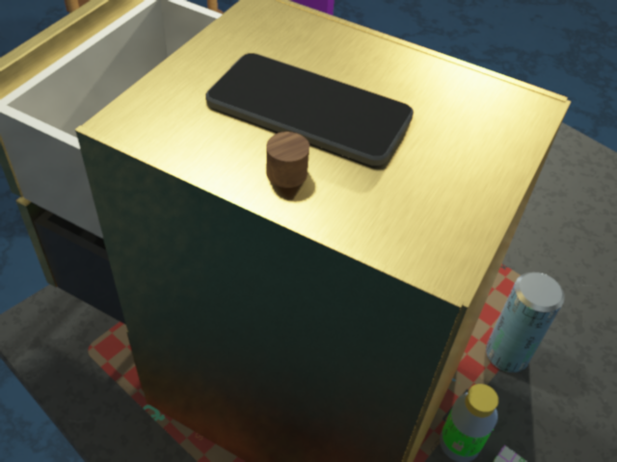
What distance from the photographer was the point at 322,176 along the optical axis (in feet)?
1.48

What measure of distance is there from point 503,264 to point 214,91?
568 millimetres

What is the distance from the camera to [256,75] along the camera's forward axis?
0.51m

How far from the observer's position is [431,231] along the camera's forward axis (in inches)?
16.73

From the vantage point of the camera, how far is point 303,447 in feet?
2.06

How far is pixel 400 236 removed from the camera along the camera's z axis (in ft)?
1.38

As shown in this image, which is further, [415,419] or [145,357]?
[145,357]

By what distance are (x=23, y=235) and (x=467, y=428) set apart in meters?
1.64

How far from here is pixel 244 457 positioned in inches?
28.44

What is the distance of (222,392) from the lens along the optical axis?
0.64 meters

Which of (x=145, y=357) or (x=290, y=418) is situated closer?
(x=290, y=418)

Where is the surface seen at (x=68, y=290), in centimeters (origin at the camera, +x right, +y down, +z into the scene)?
(-24.1, 6.0, 68.9)

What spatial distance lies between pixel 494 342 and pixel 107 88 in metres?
0.51

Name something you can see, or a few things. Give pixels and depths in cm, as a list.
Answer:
- phone (311,108): 48.6 cm
- cylinder (287,159): 42.7 cm

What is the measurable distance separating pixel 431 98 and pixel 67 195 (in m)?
0.30

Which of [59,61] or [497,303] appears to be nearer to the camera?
[59,61]

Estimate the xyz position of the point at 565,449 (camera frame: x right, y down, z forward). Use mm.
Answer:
(284, 242, 757)

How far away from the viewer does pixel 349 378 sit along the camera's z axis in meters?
0.50
